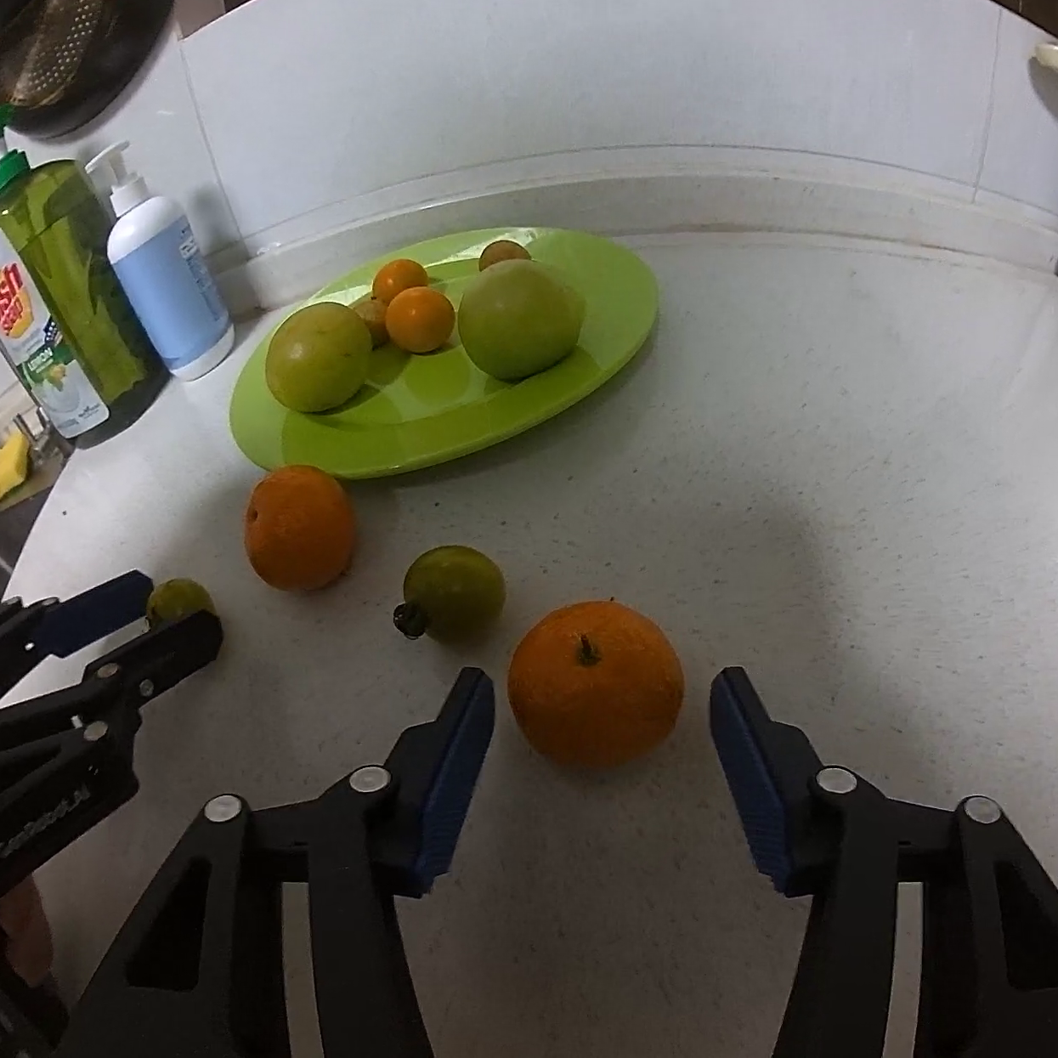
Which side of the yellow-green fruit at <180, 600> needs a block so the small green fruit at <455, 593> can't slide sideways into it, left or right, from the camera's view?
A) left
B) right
B

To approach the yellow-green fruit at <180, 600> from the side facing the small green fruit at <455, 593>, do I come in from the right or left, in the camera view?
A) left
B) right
B

